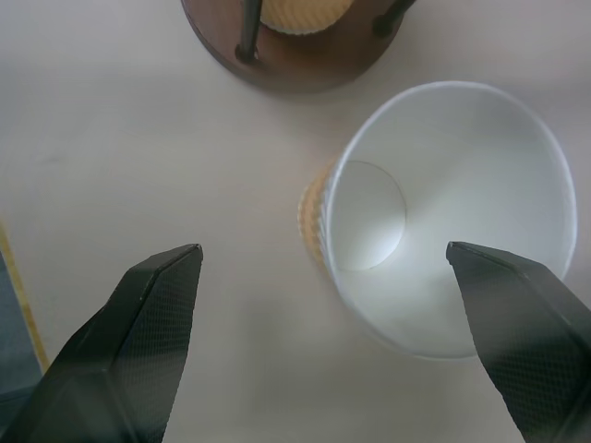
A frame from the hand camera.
Input: How much farther away does the point at (185, 197) sit than the point at (537, 293)? [centimetres]
Output: Estimated 10.4 cm.
Input: depth of the point at (130, 175)
[centimetres]
Output: Roughly 16.6 cm from the viewpoint.
Input: Is distance camera to the point at (21, 173) smaller than 30 cm?
Output: yes
Input: How far away does the point at (315, 18) sit from the point where this was shot? [centimetres]
Output: It's roughly 16.0 cm from the lens.
Input: Work out how far the point at (303, 315) is from the camera's viewpoint. [centimetres]
Output: It's 17.9 cm away.
